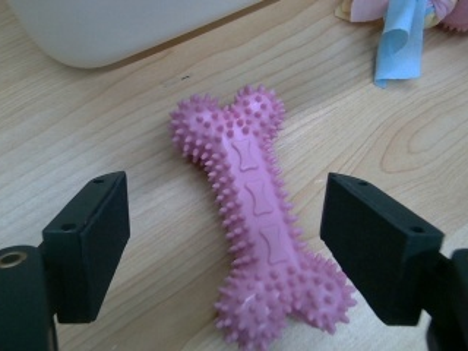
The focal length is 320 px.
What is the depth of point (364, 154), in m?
0.18
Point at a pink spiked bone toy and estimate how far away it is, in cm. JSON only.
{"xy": [285, 281], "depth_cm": 12.7}
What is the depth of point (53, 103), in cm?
17.9
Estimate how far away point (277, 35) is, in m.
0.20
